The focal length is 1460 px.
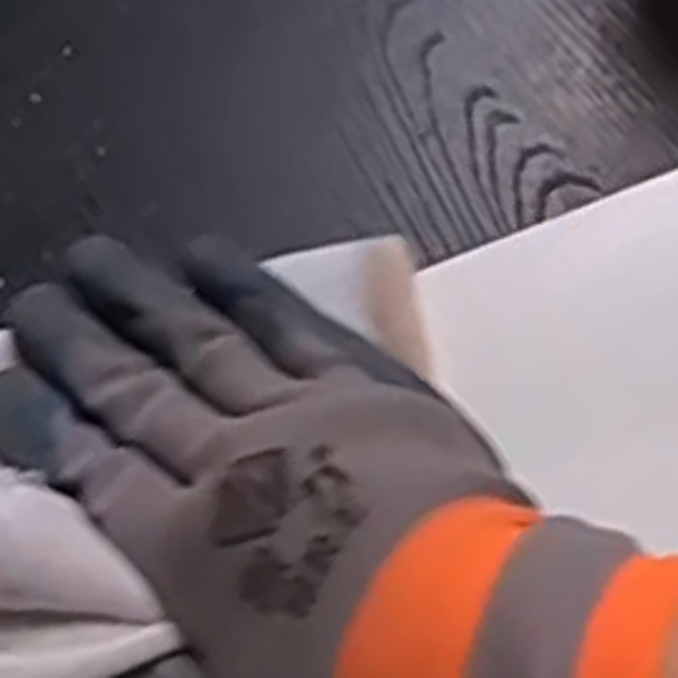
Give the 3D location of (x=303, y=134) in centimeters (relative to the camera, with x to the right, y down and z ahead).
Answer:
(-1.1, -6.4, 45.5)

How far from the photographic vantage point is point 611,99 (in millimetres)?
441

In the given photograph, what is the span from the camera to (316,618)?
0.33 meters

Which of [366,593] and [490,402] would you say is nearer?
[366,593]

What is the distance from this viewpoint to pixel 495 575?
1.088 ft

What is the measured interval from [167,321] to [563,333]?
11.6 cm

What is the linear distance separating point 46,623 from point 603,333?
0.18m

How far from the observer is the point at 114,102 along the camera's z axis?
1.517 ft

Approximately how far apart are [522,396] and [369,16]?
0.435 feet

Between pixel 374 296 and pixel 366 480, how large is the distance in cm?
6.9

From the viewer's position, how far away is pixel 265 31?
46.4 cm

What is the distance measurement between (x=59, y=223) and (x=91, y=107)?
0.133ft

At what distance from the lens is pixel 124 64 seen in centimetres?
46.6

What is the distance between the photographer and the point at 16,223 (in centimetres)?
45.0

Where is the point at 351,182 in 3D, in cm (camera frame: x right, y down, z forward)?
(0.4, -4.8, 44.8)

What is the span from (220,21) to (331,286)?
0.12m

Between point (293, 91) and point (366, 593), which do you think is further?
point (293, 91)

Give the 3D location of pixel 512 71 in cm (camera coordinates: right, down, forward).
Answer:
(5.4, -8.3, 44.9)

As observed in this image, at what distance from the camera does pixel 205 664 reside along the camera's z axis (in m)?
0.35

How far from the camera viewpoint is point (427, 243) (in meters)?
0.44

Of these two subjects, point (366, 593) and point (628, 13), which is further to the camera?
point (628, 13)
